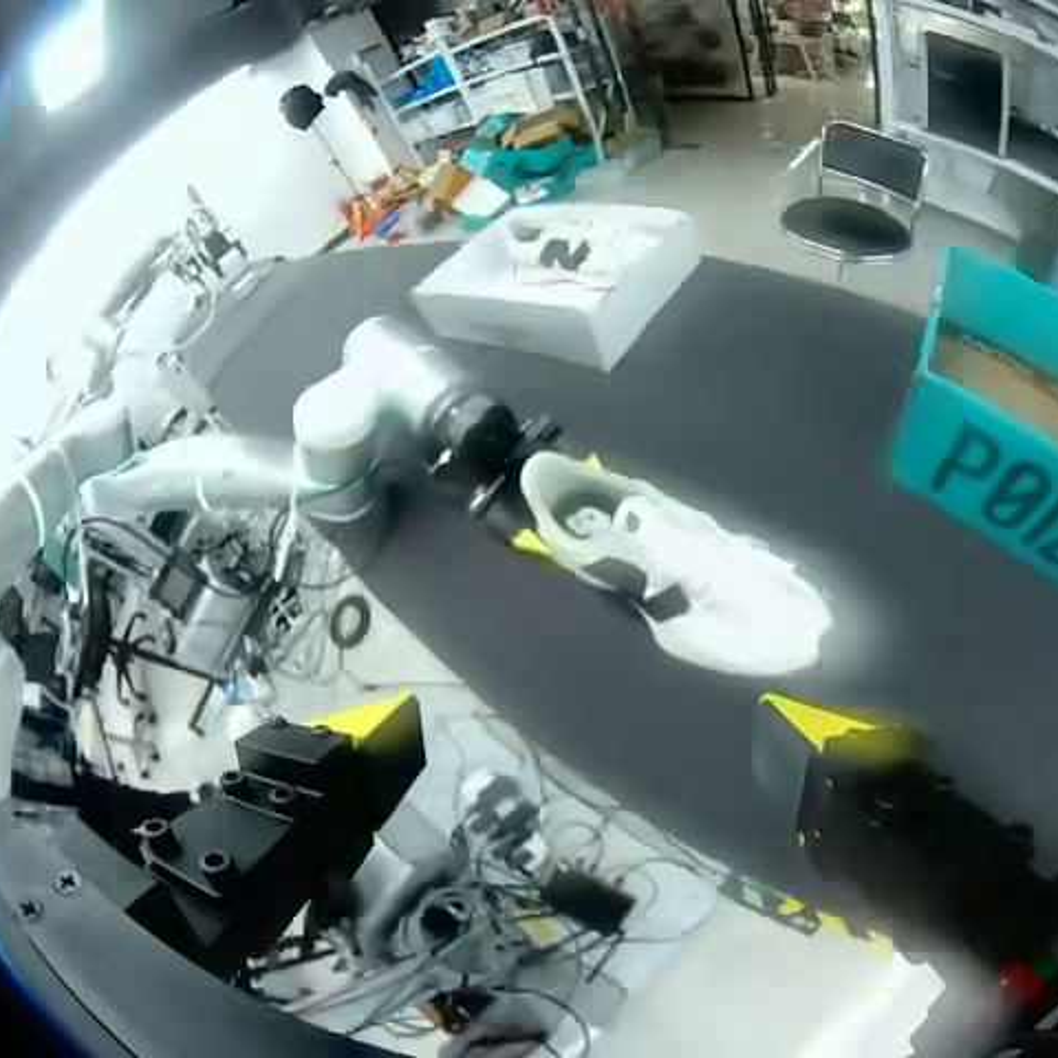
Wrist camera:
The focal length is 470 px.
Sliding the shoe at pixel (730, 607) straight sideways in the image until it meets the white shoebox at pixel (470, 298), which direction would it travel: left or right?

left

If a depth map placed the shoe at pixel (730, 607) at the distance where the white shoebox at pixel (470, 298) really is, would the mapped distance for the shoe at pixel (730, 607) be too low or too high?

too high

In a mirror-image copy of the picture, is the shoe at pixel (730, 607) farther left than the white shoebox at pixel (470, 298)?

yes

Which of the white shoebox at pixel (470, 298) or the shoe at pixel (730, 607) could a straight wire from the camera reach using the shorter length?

the shoe

